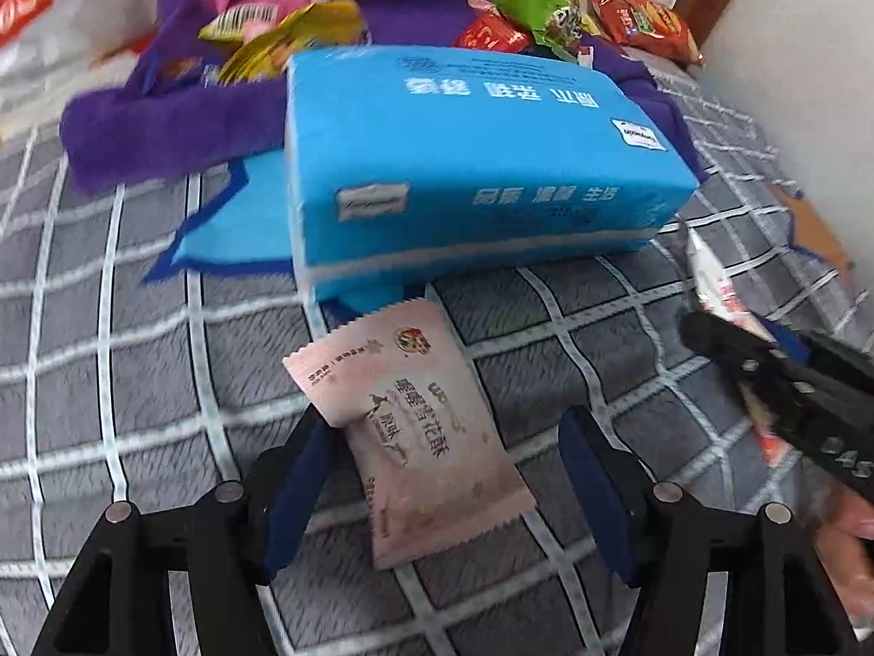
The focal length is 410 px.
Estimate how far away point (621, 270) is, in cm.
17.6
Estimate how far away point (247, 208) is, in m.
0.152
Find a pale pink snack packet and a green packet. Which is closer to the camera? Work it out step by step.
Pale pink snack packet: at (390, 379), depth ≈ 11.3 cm
Green packet: at (542, 0), depth ≈ 18.8 cm
Depths: 11.3 < 18.8
Closer: pale pink snack packet
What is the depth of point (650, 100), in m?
0.223
